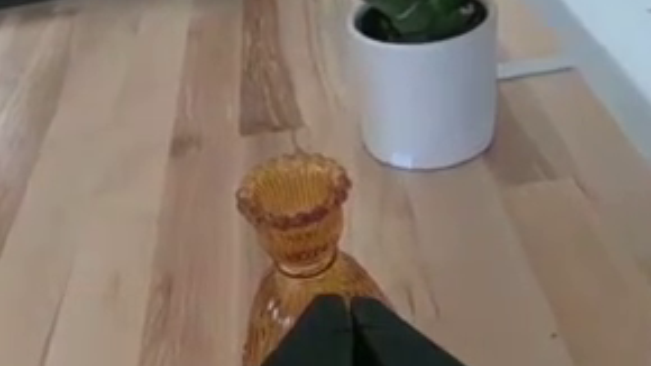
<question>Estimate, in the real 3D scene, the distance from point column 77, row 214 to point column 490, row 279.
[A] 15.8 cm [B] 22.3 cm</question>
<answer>B</answer>
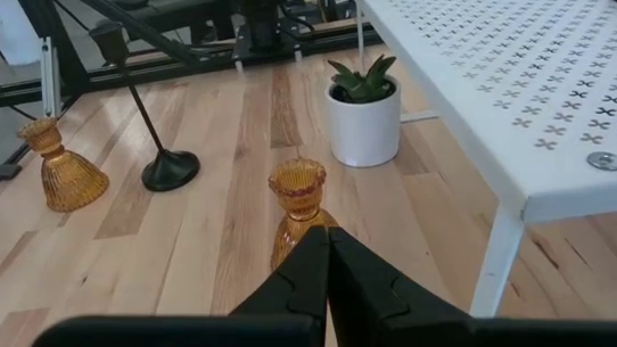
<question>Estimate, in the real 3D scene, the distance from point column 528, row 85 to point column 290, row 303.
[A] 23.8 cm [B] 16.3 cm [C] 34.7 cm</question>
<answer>B</answer>
